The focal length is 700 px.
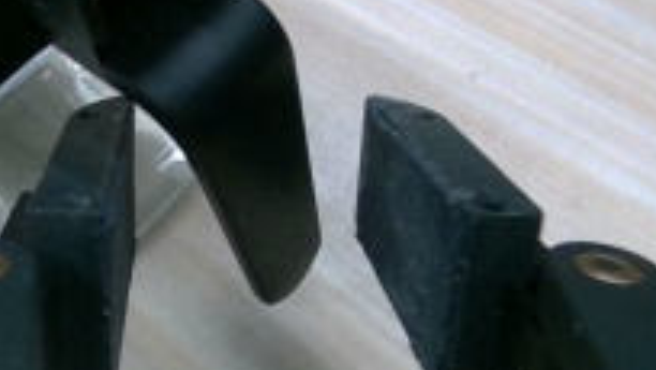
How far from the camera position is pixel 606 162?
158 millimetres

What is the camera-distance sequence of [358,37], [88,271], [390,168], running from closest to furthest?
[88,271]
[390,168]
[358,37]

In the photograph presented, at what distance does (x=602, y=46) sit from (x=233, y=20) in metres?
0.117

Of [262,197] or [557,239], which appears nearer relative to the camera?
[262,197]

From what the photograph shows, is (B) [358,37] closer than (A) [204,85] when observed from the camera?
No

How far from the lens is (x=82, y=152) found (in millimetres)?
80

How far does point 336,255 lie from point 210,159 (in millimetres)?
65

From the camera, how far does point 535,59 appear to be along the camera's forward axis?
0.558 feet

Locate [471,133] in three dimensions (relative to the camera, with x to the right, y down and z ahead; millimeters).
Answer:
(30, -12, 160)

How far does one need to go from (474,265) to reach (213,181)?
0.032m

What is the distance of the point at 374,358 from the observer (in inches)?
5.36

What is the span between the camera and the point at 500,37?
6.81 inches

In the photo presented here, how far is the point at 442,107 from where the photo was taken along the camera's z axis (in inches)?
6.41

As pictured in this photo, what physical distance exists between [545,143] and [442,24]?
3.8 centimetres

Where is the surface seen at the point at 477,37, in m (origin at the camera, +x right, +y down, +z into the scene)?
(0.035, -0.035, 0.173)

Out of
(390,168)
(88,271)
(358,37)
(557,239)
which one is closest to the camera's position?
(88,271)

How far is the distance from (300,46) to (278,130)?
82mm

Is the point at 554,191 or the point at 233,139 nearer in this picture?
the point at 233,139

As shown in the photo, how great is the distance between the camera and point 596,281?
0.234 ft

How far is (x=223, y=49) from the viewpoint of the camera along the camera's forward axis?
0.264 feet

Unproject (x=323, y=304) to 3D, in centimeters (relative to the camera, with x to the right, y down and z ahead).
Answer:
(-0.2, 2.3, 14.0)

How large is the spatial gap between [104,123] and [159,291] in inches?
2.31

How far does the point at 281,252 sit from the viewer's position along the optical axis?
10.9cm
